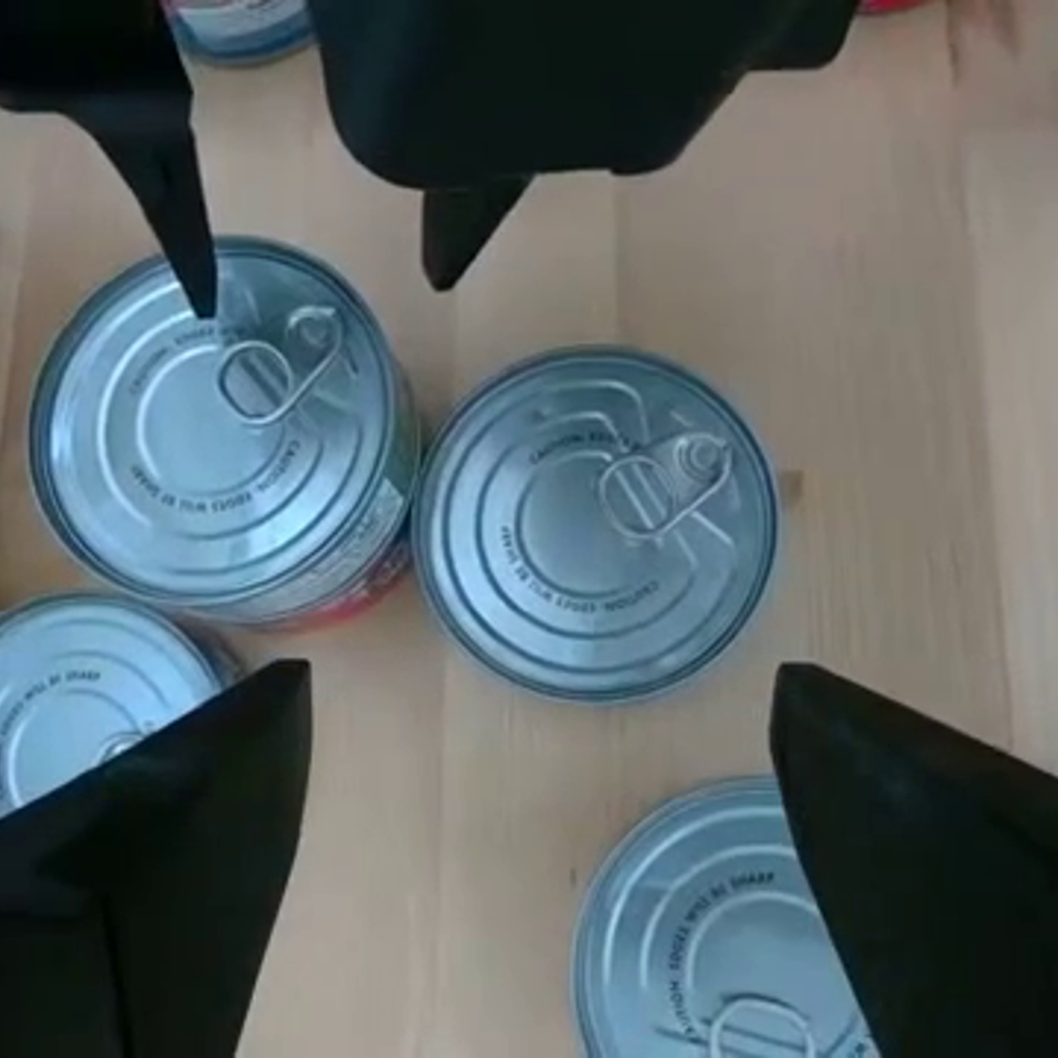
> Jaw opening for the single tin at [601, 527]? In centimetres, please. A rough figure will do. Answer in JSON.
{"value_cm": 8}
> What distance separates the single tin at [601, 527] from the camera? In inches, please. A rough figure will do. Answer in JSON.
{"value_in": 9}
